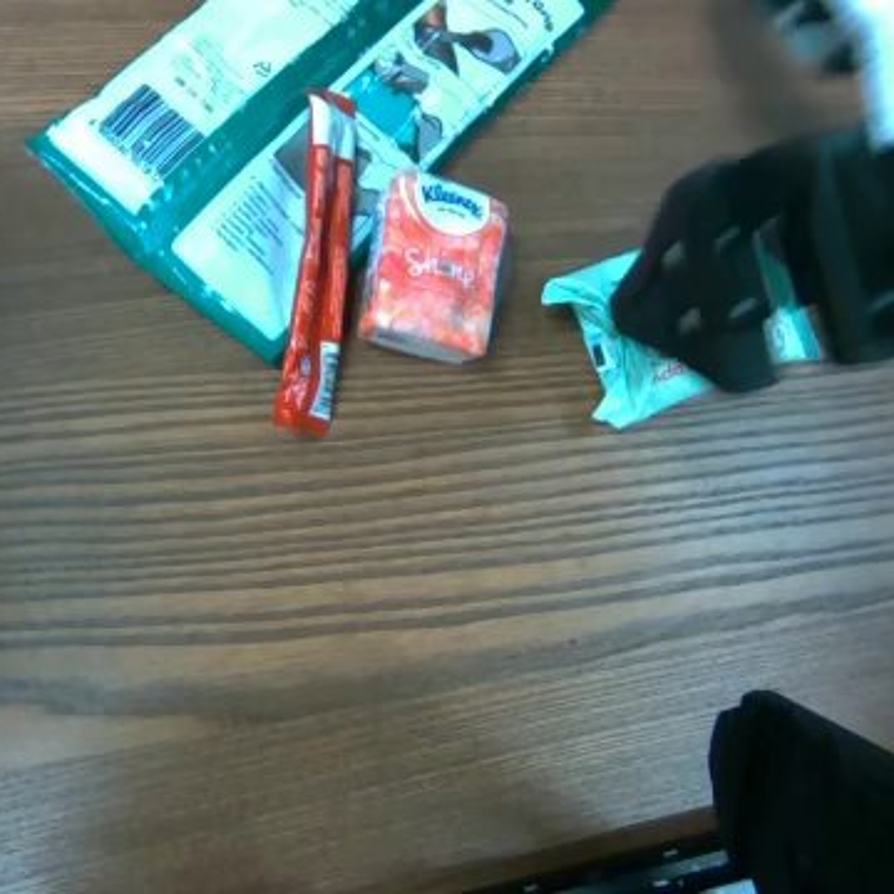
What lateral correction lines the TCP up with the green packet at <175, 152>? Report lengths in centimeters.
7.3 centimeters to the left

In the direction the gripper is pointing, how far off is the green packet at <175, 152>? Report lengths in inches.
11.6 inches

